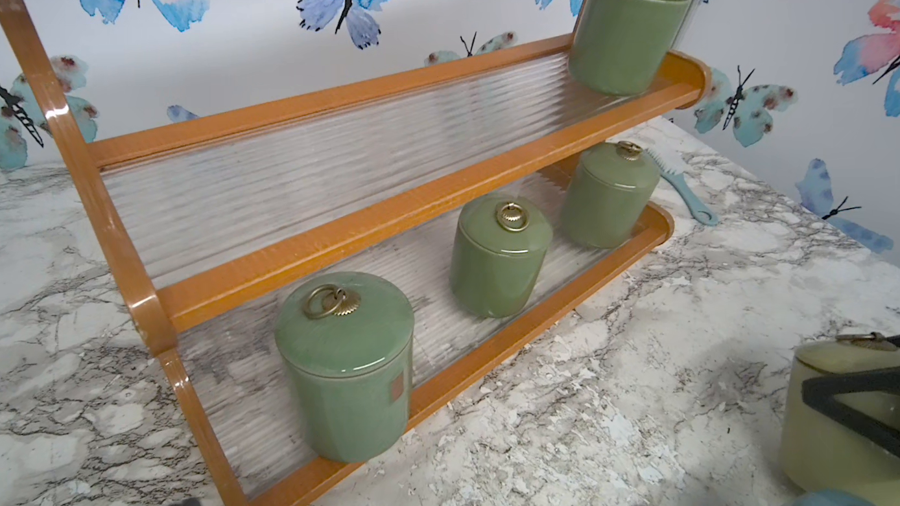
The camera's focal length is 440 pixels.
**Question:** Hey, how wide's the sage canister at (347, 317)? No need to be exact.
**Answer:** 7 cm.

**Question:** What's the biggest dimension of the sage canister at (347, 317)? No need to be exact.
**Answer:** 11 cm.

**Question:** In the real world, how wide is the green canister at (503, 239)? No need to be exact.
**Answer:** 7 cm.

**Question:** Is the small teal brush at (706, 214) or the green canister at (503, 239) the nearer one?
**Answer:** The green canister.

